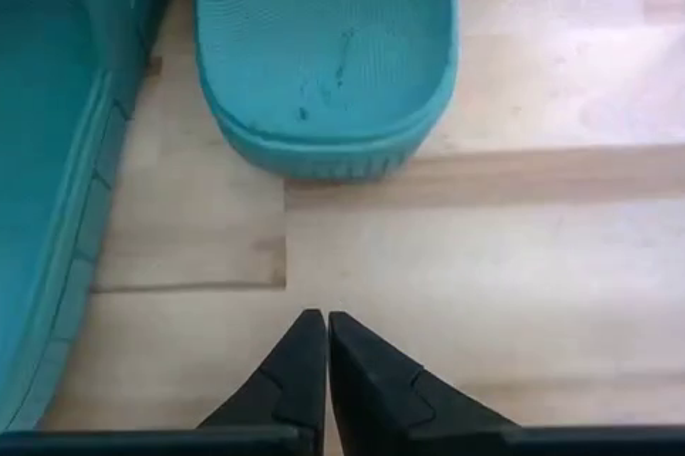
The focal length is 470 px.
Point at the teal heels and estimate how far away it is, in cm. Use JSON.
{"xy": [323, 83], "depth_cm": 14.0}
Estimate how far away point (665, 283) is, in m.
0.147
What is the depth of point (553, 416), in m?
0.142
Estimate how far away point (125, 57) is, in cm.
15.0
